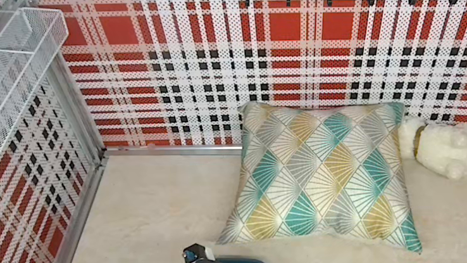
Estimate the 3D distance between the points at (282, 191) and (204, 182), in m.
0.306
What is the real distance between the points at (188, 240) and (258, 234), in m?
0.202
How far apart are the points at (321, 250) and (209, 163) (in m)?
0.390
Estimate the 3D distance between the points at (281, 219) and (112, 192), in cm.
48.4
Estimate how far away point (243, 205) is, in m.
0.972
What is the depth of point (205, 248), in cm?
80.8
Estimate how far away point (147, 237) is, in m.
1.070
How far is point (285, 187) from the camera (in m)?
0.962
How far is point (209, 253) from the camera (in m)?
0.813
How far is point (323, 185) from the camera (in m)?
0.955
